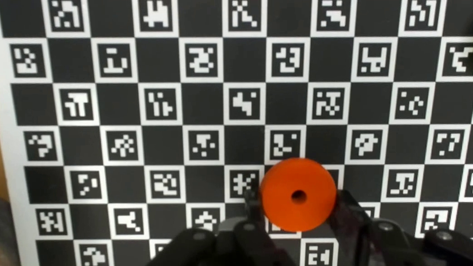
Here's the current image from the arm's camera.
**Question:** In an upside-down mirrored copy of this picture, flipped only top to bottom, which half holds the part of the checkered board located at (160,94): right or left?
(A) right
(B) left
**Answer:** (B)

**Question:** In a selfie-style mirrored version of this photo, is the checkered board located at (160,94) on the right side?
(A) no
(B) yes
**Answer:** (B)

